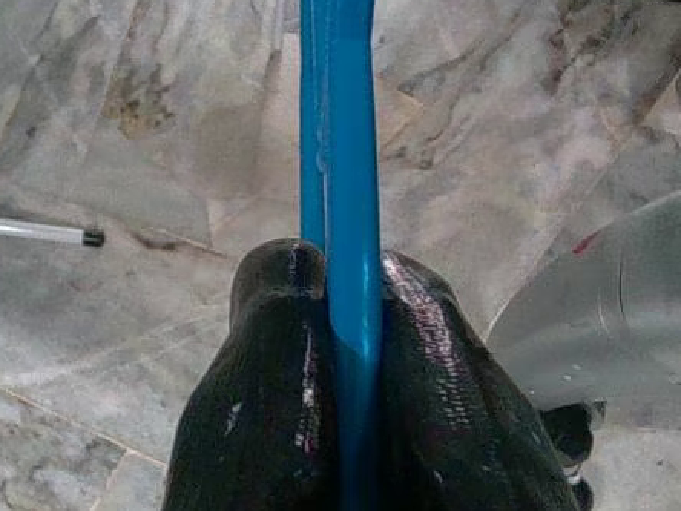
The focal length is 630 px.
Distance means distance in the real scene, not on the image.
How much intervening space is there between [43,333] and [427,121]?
682 millimetres

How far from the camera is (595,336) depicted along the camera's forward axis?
1.093ft

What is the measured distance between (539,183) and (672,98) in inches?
11.80

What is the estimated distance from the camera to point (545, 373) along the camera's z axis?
385 mm

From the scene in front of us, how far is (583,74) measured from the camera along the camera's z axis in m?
1.098

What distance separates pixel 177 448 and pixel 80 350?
2.830ft

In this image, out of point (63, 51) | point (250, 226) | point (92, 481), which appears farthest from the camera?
point (63, 51)

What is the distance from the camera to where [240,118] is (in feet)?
3.433

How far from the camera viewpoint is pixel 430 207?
95.6cm

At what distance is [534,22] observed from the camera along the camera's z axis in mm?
1169

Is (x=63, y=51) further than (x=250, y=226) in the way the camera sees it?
Yes

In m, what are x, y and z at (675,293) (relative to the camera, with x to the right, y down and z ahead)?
(0.149, 0.017, 0.289)

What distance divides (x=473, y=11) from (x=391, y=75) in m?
0.232

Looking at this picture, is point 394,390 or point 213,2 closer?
point 394,390

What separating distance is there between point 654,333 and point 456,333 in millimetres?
271

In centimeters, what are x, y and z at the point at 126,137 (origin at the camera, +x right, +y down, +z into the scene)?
(-36.4, -20.1, 102.8)

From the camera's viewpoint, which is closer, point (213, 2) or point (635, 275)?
point (635, 275)

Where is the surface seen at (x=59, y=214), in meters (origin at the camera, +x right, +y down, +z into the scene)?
(-0.446, -0.066, 0.953)

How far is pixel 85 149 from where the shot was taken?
101.6cm

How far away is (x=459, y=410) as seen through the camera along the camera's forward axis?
62 mm

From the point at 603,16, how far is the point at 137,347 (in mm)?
1008

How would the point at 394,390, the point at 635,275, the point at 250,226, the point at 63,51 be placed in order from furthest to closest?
the point at 63,51
the point at 250,226
the point at 635,275
the point at 394,390

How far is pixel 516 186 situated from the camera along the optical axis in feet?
3.209
